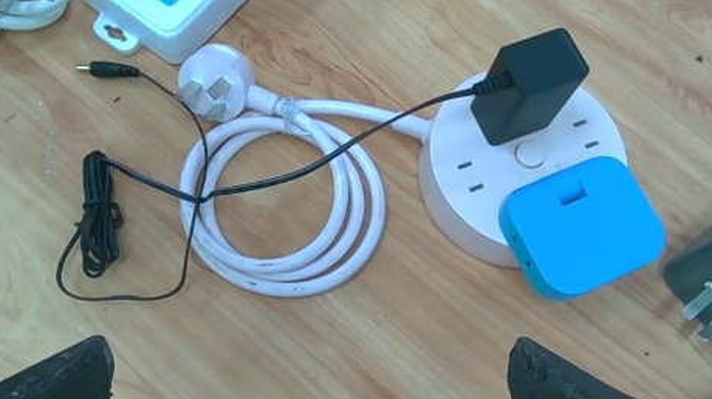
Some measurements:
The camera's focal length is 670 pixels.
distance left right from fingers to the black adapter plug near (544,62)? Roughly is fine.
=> 96mm to the right
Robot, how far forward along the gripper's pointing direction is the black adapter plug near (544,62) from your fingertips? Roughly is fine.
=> 172mm
